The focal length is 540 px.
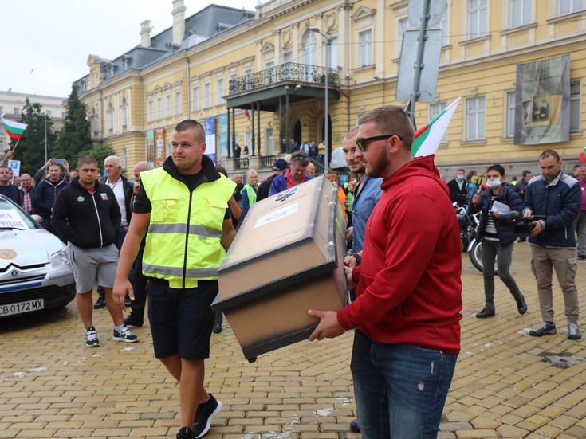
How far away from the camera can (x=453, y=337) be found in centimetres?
226

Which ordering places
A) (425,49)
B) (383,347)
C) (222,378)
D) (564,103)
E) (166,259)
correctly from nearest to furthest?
(383,347) < (166,259) < (222,378) < (425,49) < (564,103)

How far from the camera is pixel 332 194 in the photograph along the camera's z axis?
11.1 feet

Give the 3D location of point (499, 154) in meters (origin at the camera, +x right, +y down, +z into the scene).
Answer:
(8.62, -2.70, 23.05)

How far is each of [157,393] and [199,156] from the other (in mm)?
2117

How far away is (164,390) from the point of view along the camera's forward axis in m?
4.52

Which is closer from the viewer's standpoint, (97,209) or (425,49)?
(97,209)

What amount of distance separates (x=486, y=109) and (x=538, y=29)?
11.9ft

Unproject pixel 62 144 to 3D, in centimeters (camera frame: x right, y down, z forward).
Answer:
(-2572, -837, 5878)

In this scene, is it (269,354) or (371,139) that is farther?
(269,354)

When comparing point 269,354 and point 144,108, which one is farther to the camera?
point 144,108

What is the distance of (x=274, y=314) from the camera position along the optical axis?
7.68ft

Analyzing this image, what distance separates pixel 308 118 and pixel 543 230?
27.2 m

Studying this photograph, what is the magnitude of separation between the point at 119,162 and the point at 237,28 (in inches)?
1267

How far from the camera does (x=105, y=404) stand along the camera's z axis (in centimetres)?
422

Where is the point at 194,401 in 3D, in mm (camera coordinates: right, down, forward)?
(-652, 1198, 3516)

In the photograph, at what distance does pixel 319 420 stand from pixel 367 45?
27.3 meters

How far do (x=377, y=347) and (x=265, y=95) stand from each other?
2936 centimetres

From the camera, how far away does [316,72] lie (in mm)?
30246

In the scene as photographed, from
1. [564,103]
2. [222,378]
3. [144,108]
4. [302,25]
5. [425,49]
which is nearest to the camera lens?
[222,378]

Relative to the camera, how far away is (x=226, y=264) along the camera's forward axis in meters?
2.44

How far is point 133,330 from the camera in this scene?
6.54 m

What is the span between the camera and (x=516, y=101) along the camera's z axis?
2213 cm
